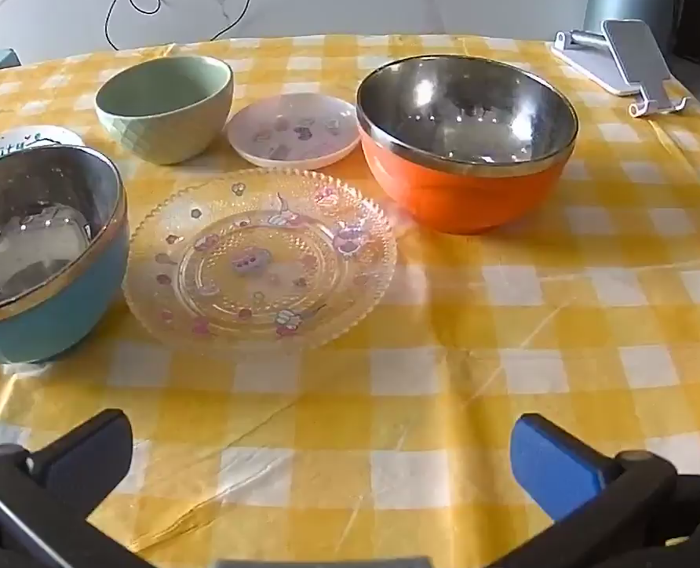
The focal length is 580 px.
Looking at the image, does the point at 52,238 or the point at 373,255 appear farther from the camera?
the point at 373,255

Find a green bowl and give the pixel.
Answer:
(166, 105)

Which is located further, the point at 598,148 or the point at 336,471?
the point at 598,148

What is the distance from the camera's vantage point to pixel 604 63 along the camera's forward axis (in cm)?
51.4

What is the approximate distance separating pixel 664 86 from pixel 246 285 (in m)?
0.440

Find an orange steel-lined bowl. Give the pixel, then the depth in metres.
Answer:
(467, 140), 0.351 metres

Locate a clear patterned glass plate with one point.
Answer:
[263,258]

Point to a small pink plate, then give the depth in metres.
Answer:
(294, 131), 0.424 metres

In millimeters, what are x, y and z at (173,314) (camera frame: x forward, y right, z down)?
(294, -91, 16)

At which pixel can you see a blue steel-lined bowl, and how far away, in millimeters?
(16, 258), 274 millimeters

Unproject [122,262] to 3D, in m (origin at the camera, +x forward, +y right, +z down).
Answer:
(0.264, -0.107, -0.010)

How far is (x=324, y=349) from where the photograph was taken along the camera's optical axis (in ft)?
0.941

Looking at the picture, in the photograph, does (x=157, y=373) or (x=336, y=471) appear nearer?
(x=336, y=471)

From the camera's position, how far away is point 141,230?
335 millimetres

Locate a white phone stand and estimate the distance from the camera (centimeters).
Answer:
(624,58), 46.0 centimeters

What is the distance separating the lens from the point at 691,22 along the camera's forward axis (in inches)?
58.82

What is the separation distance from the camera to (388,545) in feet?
0.715

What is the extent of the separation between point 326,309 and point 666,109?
382mm

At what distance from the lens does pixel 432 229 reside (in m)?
0.347

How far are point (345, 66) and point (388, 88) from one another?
17.7 centimetres

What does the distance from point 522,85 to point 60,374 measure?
1.045ft

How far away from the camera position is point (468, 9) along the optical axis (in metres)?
1.499

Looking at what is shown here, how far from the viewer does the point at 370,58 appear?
1.716 ft
